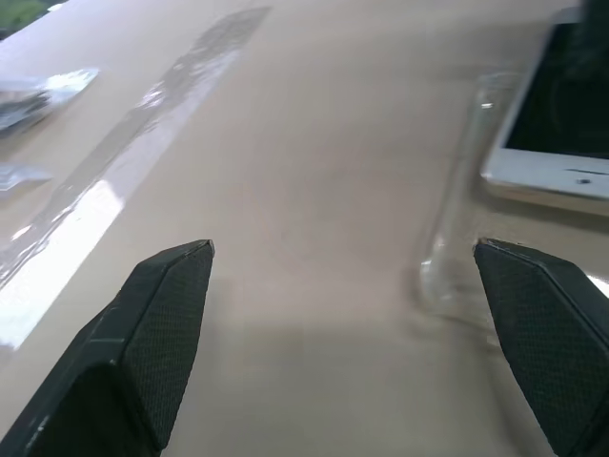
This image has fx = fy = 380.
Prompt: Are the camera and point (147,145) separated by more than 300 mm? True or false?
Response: false

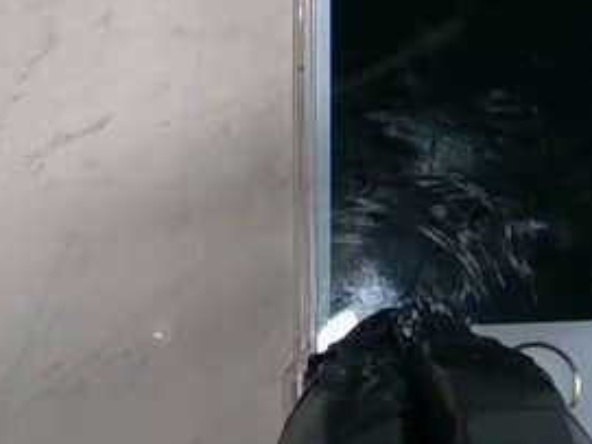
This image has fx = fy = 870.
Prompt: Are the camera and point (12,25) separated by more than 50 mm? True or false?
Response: true

